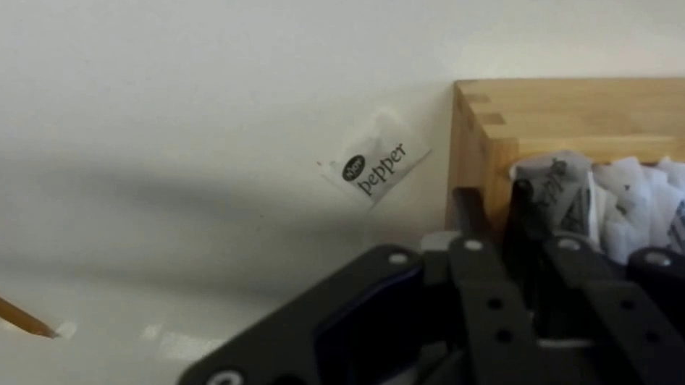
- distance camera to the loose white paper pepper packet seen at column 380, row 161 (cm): 21
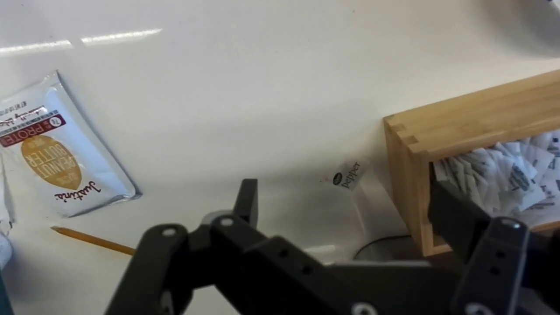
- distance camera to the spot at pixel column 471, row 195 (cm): 19
